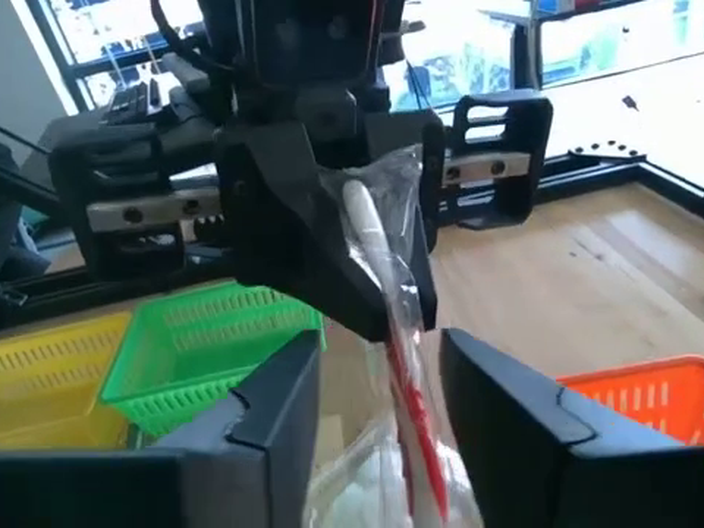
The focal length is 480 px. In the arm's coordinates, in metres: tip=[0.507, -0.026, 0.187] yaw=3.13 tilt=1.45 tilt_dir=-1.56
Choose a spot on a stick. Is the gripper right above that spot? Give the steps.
Stick: pixel (409, 396)
Spot straight below the gripper: (388, 349)
Error right in the image ≈ 0.003 m
Error up in the image ≈ -0.004 m
Image right, in the arm's axes = (cos(yaw), sin(yaw)) = (cos(3.13), sin(3.13)) = (-1.000, 0.012)
Image up, in the arm's axes = (-sin(yaw), cos(yaw)) = (-0.012, -1.000)
Move = error right × image right + error up × image up = 0.003 × (-1.000, 0.012) + (-0.004) × (-0.012, -1.000) = (-0.003, 0.004) m
New position = tip + move = (0.507, -0.026) + (-0.003, 0.004) = (0.504, -0.022) m
Length of the move = √((-0.003)² + 0.004²) = 0.005 m
Lined up (within 0.02 m)? 0.005 < 0.02, so yes
